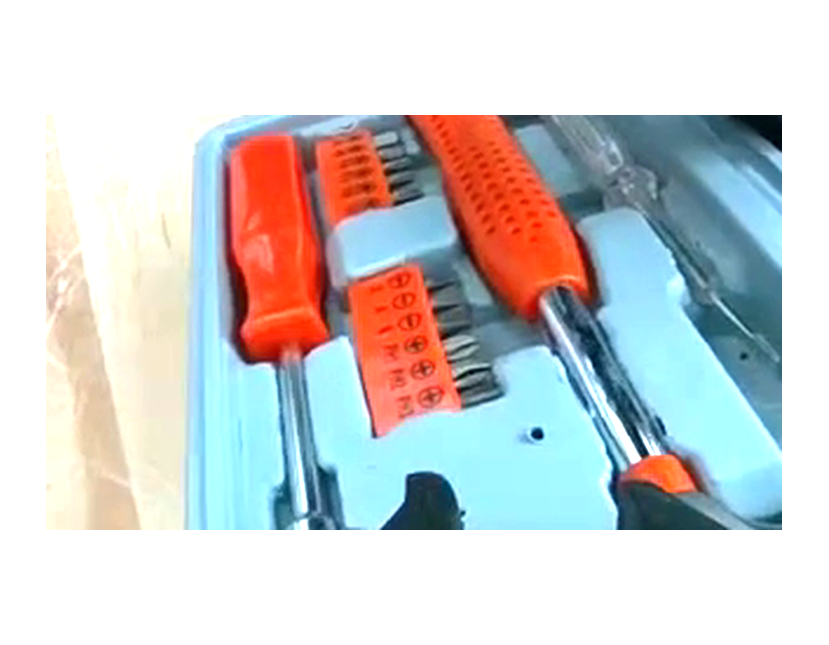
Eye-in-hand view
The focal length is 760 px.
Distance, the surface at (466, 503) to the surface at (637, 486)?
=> 0.027 meters.
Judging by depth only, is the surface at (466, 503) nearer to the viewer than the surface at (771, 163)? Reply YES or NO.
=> YES.
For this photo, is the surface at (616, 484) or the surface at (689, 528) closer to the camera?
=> The surface at (689, 528).
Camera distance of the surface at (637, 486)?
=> 0.100 meters.
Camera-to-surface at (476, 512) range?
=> 0.113 meters.
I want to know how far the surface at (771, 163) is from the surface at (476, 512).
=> 0.095 meters.
